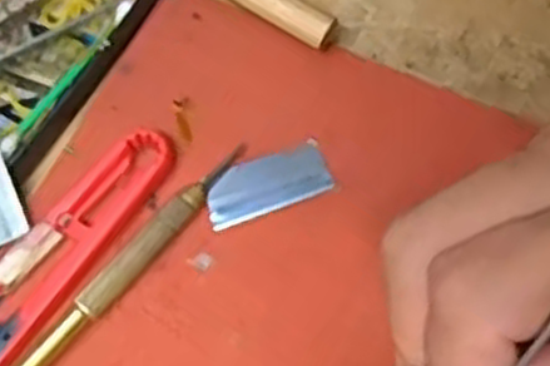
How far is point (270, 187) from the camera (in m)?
0.302
